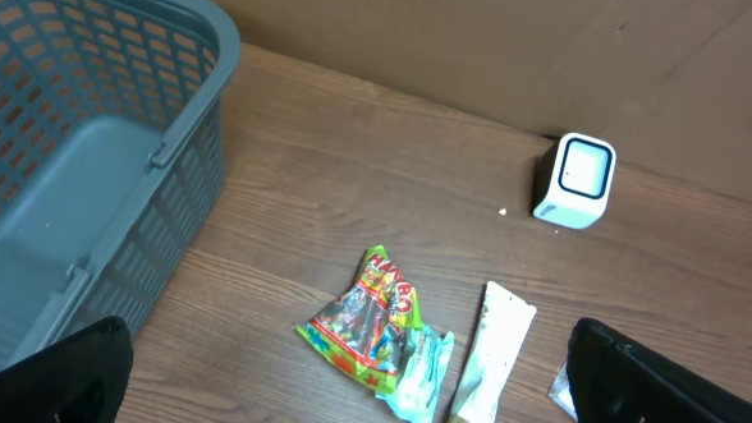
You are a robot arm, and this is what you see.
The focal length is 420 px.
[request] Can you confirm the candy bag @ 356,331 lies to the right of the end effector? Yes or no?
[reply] Yes.
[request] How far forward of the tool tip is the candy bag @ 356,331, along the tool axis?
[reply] 319 mm.
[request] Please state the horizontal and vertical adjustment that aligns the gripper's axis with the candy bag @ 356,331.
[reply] 13 mm to the right, 310 mm down.
